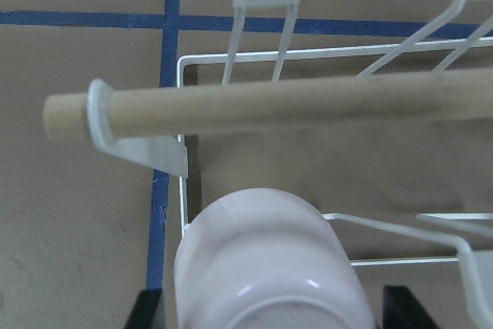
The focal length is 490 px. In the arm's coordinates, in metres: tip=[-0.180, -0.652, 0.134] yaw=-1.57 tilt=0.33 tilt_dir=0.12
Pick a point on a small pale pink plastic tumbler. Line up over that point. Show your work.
Small pale pink plastic tumbler: at (272, 311)
Going straight down, the gripper lands at: (271, 308)
Error right in the picture ≈ 0.000 m
Error up in the picture ≈ 0.002 m
Picture right, in the arm's axes = (cos(yaw), sin(yaw)) = (cos(-1.57), sin(-1.57)) = (0.001, -1.000)
Picture up, in the arm's axes = (-sin(yaw), cos(yaw)) = (1.000, 0.001)
Move = error right × picture right + error up × picture up = 0.000 × (0.001, -1.000) + 0.002 × (1.000, 0.001) = (0.002, 0.000) m
New position = tip + move = (-0.180, -0.652) + (0.002, 0.000) = (-0.178, -0.652) m
Distance to move = √(0.002² + 0.000²) = 0.002 m
Already lined up (within 0.02 m)? 0.002 < 0.02, so yes
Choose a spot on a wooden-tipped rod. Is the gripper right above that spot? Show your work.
Wooden-tipped rod: at (318, 100)
Going straight down, the gripper lands at: (271, 308)
Error right in the picture ≈ 0.013 m
Error up in the picture ≈ 0.057 m
Picture right, in the arm's axes = (cos(yaw), sin(yaw)) = (cos(-1.57), sin(-1.57)) = (0.001, -1.000)
Picture up, in the arm's axes = (-sin(yaw), cos(yaw)) = (1.000, 0.001)
Move = error right × picture right + error up × picture up = 0.013 × (0.001, -1.000) + 0.057 × (1.000, 0.001) = (0.057, -0.013) m
New position = tip + move = (-0.180, -0.652) + (0.057, -0.013) = (-0.123, -0.665) m
Distance to move = √(0.057² + (-0.013)²) = 0.058 m
Lined up (within 0.02 m)? 0.058 ≥ 0.02, so no
